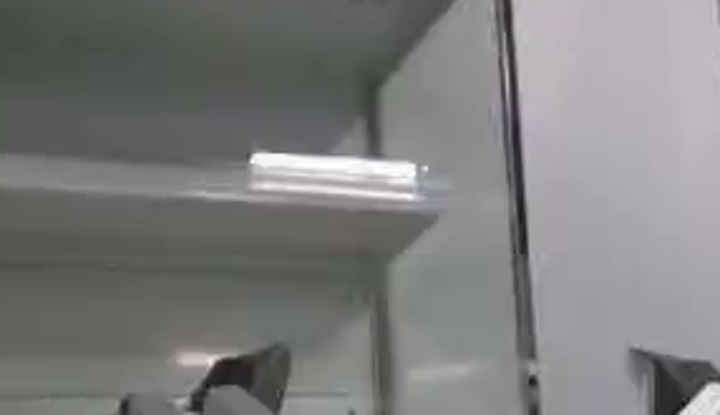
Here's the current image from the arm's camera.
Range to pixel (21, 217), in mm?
1191 mm
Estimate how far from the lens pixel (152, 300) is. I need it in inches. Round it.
54 in
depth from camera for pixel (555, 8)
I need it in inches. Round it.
78 in
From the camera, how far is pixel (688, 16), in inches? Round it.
83 in
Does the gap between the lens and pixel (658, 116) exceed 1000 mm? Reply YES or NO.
YES
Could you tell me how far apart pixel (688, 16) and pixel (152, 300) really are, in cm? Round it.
155 cm
